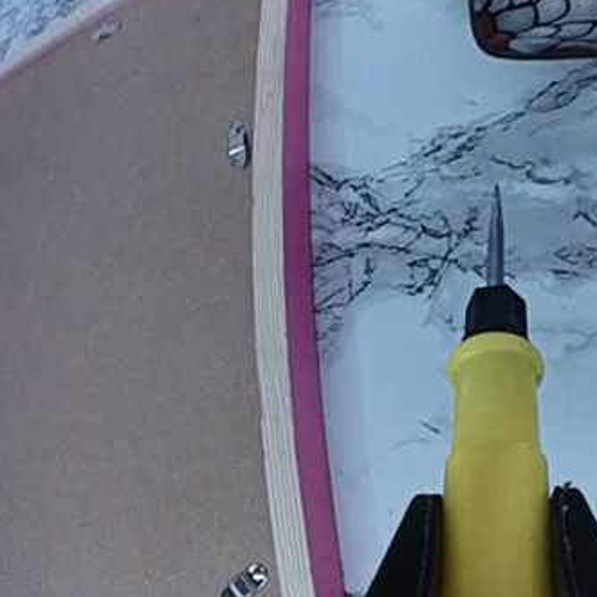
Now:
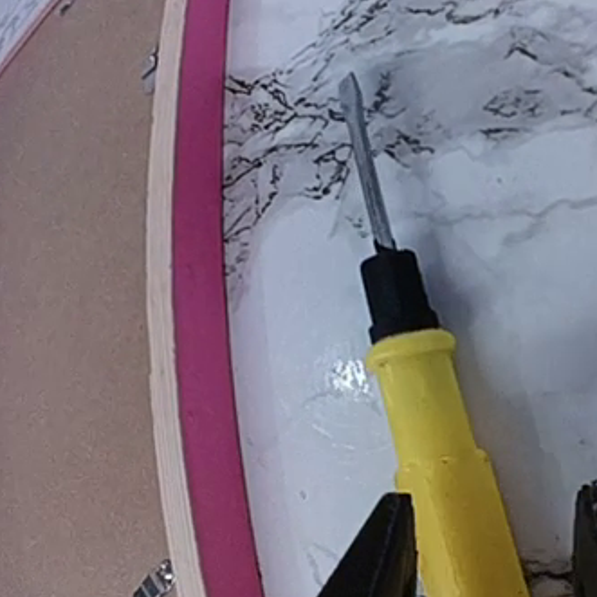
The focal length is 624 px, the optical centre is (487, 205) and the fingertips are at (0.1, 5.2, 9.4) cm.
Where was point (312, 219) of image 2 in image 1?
[406, 309]
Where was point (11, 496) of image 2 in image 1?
[39, 500]
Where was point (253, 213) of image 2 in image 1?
[346, 294]
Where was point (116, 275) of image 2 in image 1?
[203, 326]
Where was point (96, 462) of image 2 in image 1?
[173, 481]
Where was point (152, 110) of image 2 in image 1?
[251, 190]
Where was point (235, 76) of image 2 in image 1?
[321, 169]
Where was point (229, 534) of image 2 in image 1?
[326, 543]
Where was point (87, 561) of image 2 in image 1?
[152, 564]
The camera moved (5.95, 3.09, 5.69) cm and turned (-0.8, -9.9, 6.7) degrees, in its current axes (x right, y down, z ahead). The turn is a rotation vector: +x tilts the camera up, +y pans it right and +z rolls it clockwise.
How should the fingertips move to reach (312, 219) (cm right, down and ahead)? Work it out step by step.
Match in image 1: (406, 309)
Lens distortion: small
Corrected for the turn = (406, 309) rotated by (0.8, 9.9, -6.7) degrees = (526, 302)
Shift in x = 526 - 312 = 214 px
Pixels from centre = 526 - 487 = 39 px
Depth = (focal length · move right - pixels from centre · move ahead) / shift = (624 · 5.95 - 39 · 5.69) / 214 = (3712.8 - 221.91) / 214 = 3490.89 / 214 = 16.3 cm
Right of the camera = (x - centre x) · depth / focal length = (312 - 487) · 16.3 / 624 = -4.6 cm
Down from the camera = (y - centre y) · depth / focal length = (219 - 205) · 16.3 / 624 = 0.4 cm
From the fingertips = (right, down, depth) - fingertips = (-4.6, 0.4, 16.3) - (0.1, 5.2, 9.4) = (-4.7, -4.8, 6.9) cm
Between the fingers? no
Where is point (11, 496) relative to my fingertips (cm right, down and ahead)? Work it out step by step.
Match in image 1: (39, 500)
Lens distortion: too large to triangulate
Depth by eye ≈ 20.6 cm
Right of the camera ≈ -21.9 cm
Down from the camera ≈ 13.4 cm
From the fingertips = (right, down, depth) - fingertips = (-21.9, 13.4, 20.6) - (0.1, 5.2, 9.4) = (-22.0, 8.2, 11.2) cm
Between the fingers? no
